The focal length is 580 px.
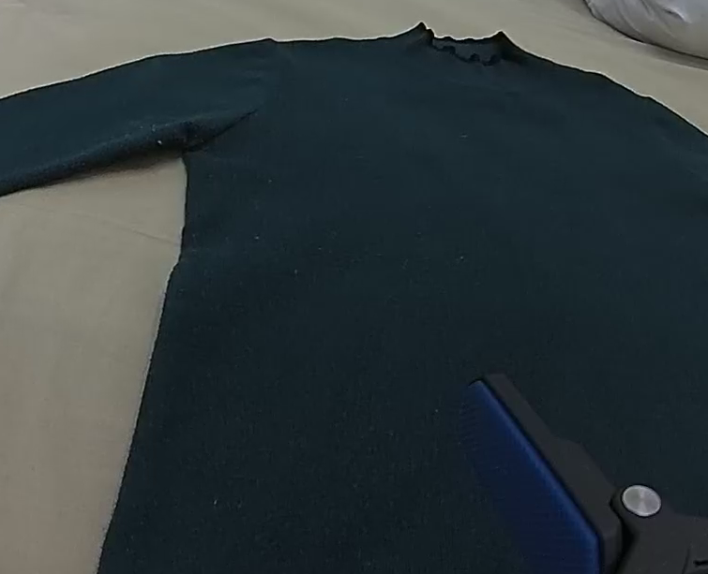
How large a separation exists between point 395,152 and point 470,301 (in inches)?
5.10

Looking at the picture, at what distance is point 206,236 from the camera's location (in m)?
0.320

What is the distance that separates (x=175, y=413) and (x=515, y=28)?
22.91 inches

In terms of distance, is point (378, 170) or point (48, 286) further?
point (378, 170)

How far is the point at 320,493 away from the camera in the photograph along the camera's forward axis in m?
0.239

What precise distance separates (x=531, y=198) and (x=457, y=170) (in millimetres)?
56

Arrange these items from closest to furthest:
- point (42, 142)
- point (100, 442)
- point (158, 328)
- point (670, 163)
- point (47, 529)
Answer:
point (47, 529) → point (100, 442) → point (158, 328) → point (42, 142) → point (670, 163)

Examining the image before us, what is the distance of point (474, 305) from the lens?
0.319m

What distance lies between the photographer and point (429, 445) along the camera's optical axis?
0.262 m

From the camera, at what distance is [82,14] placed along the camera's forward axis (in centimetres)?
49.4

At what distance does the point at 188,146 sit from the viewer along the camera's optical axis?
1.191 feet

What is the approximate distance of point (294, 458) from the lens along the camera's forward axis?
9.74 inches

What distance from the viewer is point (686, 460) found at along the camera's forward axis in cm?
27.2

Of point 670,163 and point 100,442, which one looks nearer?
point 100,442

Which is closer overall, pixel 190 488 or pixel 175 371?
pixel 190 488

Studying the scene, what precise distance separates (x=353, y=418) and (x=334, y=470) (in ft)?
0.091

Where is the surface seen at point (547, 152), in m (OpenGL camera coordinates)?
(0.155, 0.099, -0.427)

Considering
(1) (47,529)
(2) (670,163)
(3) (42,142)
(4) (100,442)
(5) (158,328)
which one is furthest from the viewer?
(2) (670,163)

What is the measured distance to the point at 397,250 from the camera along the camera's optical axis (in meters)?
0.335

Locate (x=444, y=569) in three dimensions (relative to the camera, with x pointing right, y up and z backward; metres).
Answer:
(0.044, -0.120, -0.225)

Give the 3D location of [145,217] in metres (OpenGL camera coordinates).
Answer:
(-0.124, 0.041, -0.329)

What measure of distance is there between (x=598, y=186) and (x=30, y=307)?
395mm

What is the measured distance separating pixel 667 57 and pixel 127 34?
0.671 metres
